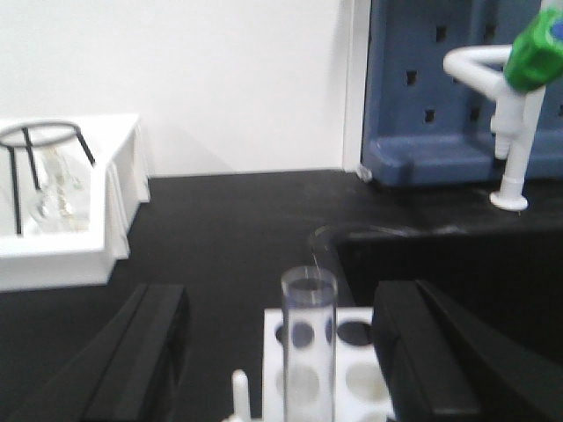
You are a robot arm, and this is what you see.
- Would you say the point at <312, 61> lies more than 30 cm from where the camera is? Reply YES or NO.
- YES
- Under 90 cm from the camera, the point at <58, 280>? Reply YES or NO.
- YES
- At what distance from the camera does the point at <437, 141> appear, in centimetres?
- 63.0 cm
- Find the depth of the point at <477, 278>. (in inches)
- 19.1 in
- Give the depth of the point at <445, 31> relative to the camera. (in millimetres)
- 580 mm
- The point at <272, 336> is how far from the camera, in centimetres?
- 23.3 cm
